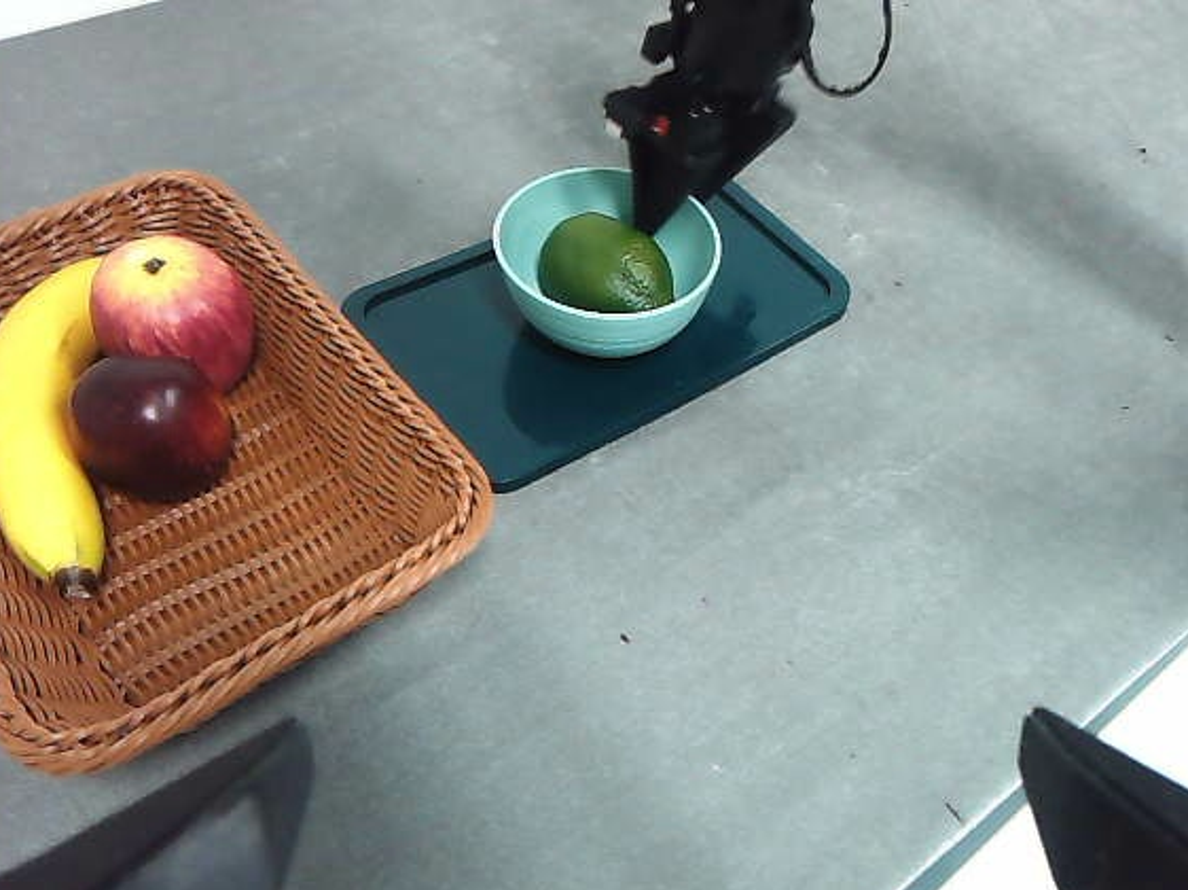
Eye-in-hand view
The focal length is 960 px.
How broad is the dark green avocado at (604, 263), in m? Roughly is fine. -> 0.07 m
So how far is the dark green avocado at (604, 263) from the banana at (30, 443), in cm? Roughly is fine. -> 27 cm
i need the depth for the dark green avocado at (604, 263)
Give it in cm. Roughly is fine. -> 50 cm
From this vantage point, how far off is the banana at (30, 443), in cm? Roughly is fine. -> 41 cm
